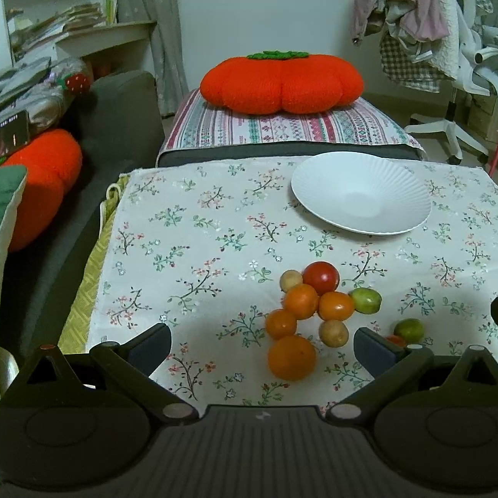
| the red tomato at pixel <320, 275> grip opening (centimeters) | 3.8 |
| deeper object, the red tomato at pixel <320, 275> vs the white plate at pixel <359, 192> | white plate |
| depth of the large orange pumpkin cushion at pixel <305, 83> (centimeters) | 45.1 |
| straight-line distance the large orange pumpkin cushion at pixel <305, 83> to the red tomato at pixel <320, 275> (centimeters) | 37.8 |
